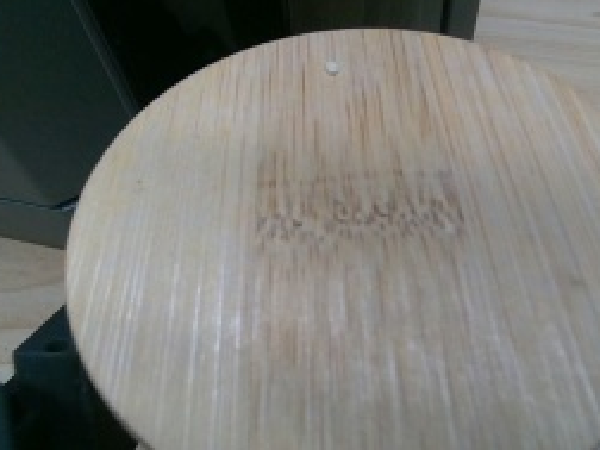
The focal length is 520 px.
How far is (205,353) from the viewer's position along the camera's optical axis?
1.82 inches

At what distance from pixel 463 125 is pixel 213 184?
32 mm

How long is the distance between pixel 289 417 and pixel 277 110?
37 mm

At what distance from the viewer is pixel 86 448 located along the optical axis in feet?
0.222

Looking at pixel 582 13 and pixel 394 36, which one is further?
pixel 582 13

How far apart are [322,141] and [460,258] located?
21 millimetres

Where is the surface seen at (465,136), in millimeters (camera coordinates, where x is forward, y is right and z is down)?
(64, 21, -11)

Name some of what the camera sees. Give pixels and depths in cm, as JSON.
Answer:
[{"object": "jar", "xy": [372, 277], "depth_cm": 5.1}]

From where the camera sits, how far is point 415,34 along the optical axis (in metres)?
0.071

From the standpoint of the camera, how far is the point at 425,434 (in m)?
0.044

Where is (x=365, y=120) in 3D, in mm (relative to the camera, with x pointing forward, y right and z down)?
(62, 8, -12)

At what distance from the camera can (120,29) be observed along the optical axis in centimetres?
10.9

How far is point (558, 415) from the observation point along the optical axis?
43 mm

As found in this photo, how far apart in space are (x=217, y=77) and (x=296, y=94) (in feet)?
0.036

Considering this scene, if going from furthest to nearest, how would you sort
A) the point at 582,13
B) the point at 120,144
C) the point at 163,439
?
the point at 582,13
the point at 120,144
the point at 163,439

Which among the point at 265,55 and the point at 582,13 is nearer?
the point at 265,55

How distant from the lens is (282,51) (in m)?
0.071

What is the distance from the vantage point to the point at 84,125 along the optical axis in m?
0.126
